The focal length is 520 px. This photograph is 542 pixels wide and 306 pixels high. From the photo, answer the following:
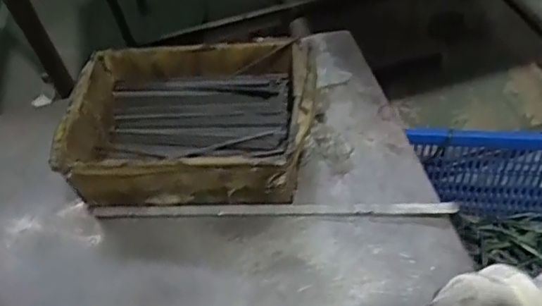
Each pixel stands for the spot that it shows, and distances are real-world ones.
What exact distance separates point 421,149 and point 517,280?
71.9cm

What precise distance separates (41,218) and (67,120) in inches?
4.19

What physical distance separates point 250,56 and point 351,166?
0.164m

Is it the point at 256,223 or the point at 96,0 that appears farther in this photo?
the point at 96,0

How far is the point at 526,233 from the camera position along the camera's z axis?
1154 millimetres

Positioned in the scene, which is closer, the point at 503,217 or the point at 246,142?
the point at 246,142

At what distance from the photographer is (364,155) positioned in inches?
21.76

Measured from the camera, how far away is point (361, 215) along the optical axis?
19.90 inches

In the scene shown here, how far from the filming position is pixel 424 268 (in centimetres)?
47.0

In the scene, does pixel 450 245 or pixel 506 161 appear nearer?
pixel 450 245

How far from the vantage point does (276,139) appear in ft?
1.758

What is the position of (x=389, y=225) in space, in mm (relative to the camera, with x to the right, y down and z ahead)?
(113, 69, 498)

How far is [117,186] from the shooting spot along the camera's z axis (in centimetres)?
51.4

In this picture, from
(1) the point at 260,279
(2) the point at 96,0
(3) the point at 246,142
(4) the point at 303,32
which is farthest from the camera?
(2) the point at 96,0

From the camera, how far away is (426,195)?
506 millimetres

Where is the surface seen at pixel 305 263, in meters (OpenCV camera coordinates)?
(0.032, 0.101, 0.478)

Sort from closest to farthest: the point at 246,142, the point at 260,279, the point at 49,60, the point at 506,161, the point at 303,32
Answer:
the point at 260,279 → the point at 246,142 → the point at 49,60 → the point at 506,161 → the point at 303,32

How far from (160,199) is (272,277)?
0.470ft

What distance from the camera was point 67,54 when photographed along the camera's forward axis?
78.00 inches

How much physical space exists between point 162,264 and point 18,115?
1361 millimetres

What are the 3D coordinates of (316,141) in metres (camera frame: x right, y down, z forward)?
(0.048, -0.012, 0.553)

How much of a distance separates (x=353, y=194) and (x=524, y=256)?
76.3cm

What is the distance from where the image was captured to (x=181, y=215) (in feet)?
1.706
